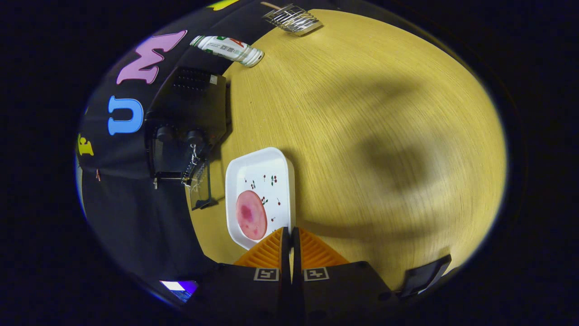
the surface at column 333, row 149 depth (from camera) (metres): 0.159
depth order the surface at column 377, row 146 vs the surface at column 214, row 138 - farther: surface at column 214, row 138
distance from camera to the surface at column 206, row 90 (metres): 0.263
range to the surface at column 329, row 227 (metres): 0.159
